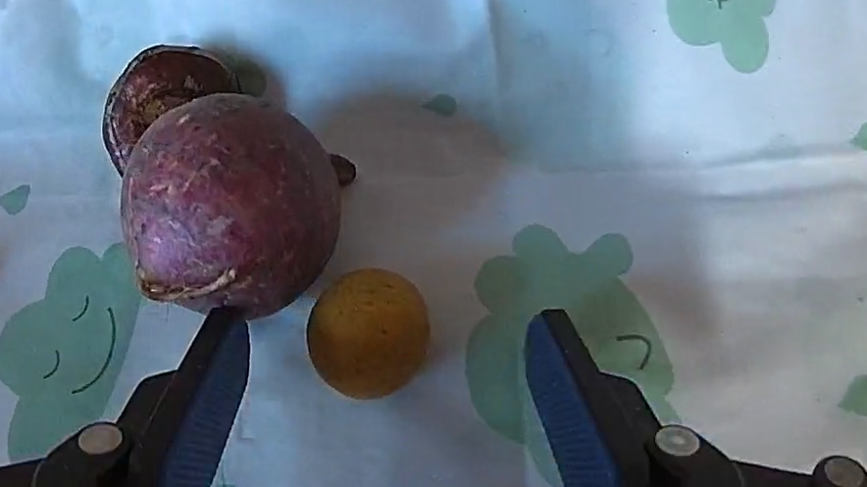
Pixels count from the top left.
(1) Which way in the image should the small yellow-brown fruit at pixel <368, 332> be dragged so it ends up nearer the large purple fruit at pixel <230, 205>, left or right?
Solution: left
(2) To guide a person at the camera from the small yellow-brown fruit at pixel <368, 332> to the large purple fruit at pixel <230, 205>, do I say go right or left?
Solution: left
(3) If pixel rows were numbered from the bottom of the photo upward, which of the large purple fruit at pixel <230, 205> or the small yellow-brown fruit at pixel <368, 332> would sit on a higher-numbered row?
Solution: the large purple fruit
